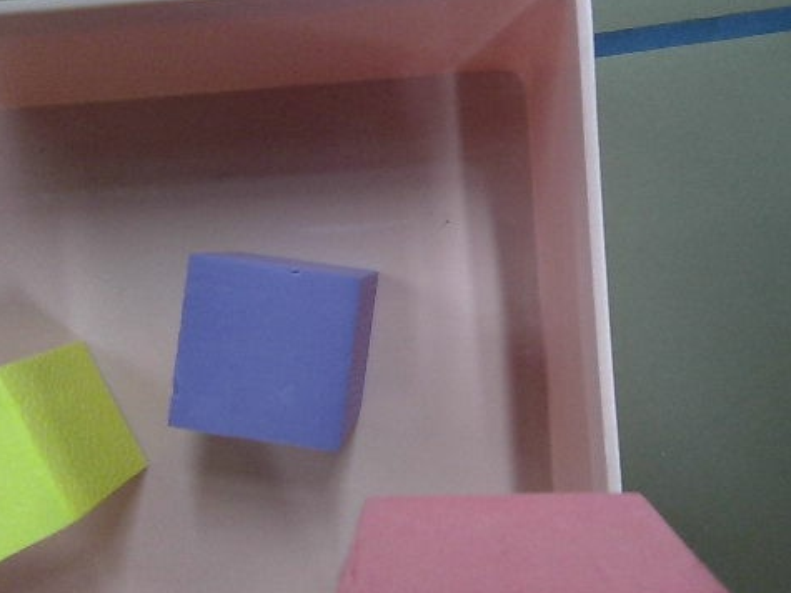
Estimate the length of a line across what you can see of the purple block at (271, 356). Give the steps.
Actual size ≈ 6.3 cm
Endpoints: (261, 440), (284, 258)
Apparent size = √((284 - 261)² + (440 - 258)²) = 183 px
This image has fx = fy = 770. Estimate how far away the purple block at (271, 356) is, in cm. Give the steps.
Depth = focal length × actual size / apparent size = 770 × 6.3 / 183 = 26.5 cm
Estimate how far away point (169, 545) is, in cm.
32.9
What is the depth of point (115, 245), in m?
0.327
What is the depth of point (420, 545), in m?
0.111
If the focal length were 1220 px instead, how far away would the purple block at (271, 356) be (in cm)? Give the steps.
Depth = focal length × actual size / apparent size = 1220 × 6.3 / 183 = 42.0 cm
